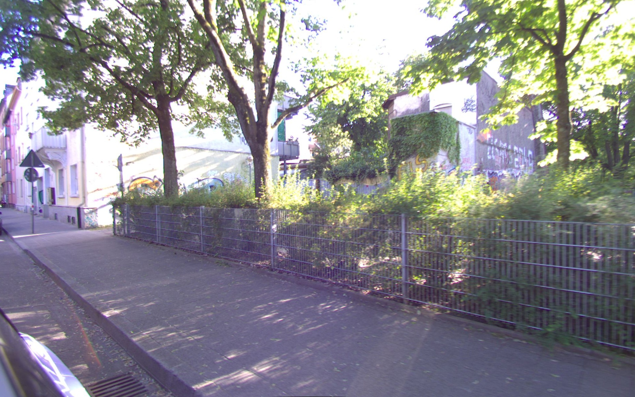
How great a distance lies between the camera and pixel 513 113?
892 centimetres

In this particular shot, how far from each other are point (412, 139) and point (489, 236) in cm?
1236

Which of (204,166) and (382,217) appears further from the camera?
(204,166)

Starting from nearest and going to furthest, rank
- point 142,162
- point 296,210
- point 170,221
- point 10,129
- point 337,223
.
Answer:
point 337,223 → point 296,210 → point 170,221 → point 142,162 → point 10,129

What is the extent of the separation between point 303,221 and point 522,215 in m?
3.01

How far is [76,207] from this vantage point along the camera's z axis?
15397 mm

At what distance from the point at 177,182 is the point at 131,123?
8.35m

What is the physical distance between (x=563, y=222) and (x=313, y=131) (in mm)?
26634

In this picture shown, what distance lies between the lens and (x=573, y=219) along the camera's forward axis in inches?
122

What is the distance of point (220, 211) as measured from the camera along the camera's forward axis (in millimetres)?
7037

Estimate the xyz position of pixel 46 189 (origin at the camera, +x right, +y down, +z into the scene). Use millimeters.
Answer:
(-18191, -542, 22594)

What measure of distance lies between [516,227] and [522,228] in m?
0.16

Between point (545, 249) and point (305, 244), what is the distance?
12.4ft

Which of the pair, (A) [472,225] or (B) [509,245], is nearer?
(B) [509,245]

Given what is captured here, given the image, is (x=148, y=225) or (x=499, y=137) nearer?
(x=148, y=225)

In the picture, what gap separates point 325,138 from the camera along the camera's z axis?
24.5 meters

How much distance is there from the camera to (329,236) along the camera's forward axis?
523cm

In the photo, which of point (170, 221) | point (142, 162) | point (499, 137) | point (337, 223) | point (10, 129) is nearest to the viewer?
point (337, 223)

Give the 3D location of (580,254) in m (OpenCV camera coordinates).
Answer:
(2.56, 0.53, 3.15)

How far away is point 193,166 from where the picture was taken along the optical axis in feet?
60.0

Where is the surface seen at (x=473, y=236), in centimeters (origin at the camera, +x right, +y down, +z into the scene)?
(175, 41, 358)

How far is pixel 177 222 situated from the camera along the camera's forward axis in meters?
9.39

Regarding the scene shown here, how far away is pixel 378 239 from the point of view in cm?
446
